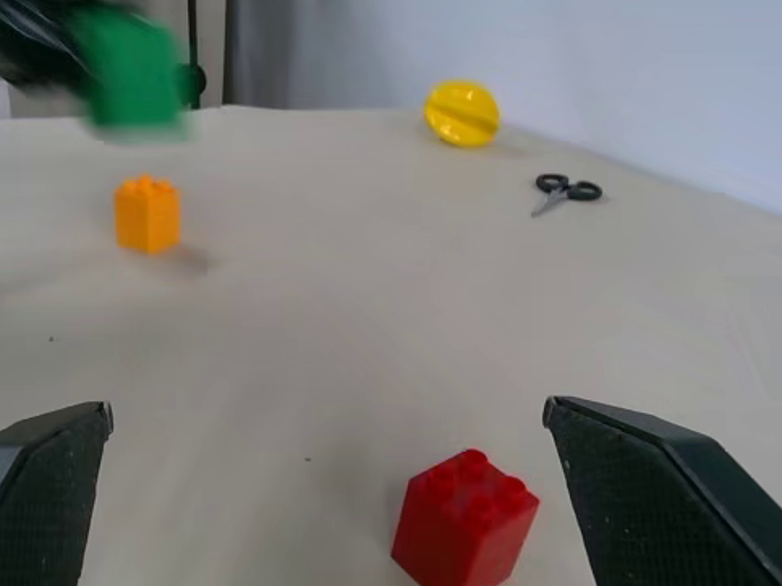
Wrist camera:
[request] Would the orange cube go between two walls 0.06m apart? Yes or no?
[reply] Yes.
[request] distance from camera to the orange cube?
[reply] Approx. 0.40m.
